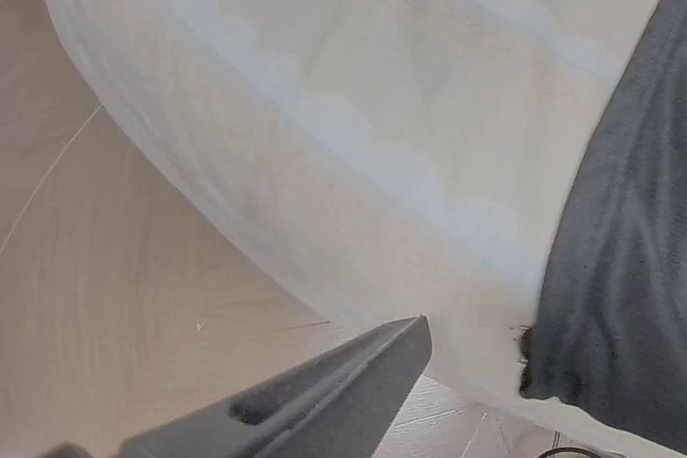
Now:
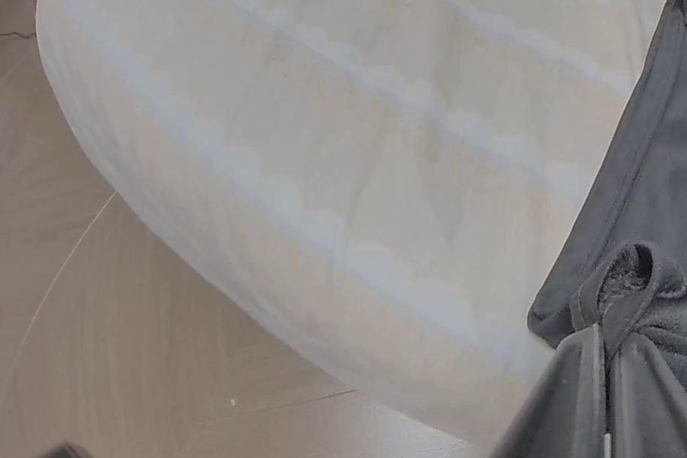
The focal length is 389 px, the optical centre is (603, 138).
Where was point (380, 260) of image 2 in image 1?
[336, 116]
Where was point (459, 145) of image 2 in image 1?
[456, 0]
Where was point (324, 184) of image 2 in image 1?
[286, 27]
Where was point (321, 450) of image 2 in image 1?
hidden
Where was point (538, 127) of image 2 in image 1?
out of view
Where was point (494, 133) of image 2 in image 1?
out of view
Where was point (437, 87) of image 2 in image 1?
out of view
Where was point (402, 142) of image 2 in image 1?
out of view
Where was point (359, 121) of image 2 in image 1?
out of view
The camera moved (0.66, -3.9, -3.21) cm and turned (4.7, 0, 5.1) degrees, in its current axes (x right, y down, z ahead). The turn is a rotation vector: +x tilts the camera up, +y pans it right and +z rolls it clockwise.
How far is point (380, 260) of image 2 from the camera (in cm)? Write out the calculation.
Match in image 1: (336, 116)
Lens distortion: too large to triangulate
Depth by eye ≈ 13.7 cm
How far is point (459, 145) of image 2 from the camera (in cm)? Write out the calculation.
Match in image 1: (456, 0)
Lens distortion: too large to triangulate
Depth by eye ≈ 17.3 cm
